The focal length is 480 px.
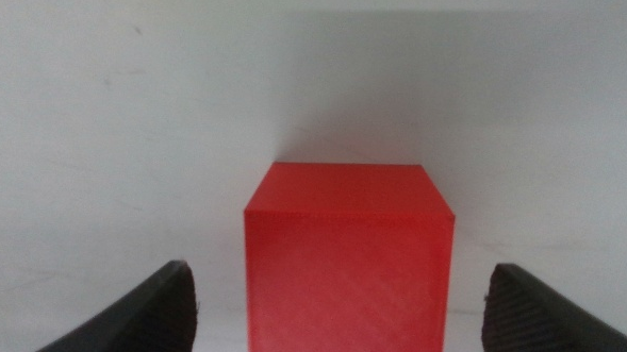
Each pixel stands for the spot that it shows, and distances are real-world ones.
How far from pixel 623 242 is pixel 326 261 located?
112mm

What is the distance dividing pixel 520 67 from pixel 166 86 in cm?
11.5

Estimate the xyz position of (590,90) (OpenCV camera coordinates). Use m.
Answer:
(0.089, -0.027, 0.155)

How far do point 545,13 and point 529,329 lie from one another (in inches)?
3.96

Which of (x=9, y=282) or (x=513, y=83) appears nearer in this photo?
(x=513, y=83)

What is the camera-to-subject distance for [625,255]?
16.9cm

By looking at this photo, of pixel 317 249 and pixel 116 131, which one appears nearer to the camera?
pixel 317 249

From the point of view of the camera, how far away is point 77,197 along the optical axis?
172mm

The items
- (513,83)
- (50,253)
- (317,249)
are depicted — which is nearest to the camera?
(317,249)

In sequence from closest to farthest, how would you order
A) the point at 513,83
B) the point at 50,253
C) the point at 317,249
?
the point at 317,249, the point at 513,83, the point at 50,253

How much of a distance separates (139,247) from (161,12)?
8.4cm

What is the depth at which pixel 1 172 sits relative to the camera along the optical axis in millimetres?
171

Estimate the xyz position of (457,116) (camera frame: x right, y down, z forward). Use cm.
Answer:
(4.7, -2.0, 15.8)

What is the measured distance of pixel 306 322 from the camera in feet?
0.43

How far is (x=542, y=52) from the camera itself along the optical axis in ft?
0.50

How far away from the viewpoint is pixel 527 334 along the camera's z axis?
0.10 m

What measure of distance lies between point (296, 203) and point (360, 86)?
49 millimetres

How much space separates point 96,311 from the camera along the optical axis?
184mm

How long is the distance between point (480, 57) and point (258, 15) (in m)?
0.07

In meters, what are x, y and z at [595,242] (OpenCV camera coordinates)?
(0.098, 0.023, 0.168)

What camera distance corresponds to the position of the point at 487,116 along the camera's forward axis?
158 mm

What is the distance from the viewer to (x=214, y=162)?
0.547ft
